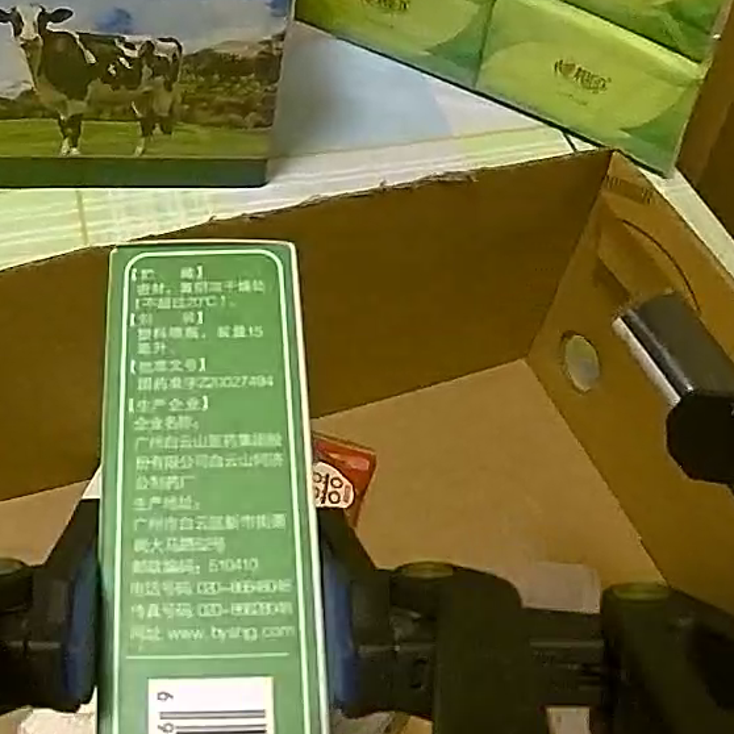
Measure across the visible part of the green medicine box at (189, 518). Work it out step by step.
Actual size ≈ 2.8 cm
Endpoints: (100, 518), (315, 518)
Size in the image = 315 - 100 = 215 px
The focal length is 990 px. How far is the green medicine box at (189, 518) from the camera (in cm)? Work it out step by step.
Depth = focal length × actual size / size in the image = 990 × 2.8 / 215 = 12.9 cm
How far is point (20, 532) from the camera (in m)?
0.37
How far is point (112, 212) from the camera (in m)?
0.50
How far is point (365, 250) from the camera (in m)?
0.34
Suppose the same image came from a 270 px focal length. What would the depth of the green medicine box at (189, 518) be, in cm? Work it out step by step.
Depth = focal length × actual size / size in the image = 270 × 2.8 / 215 = 3.5 cm
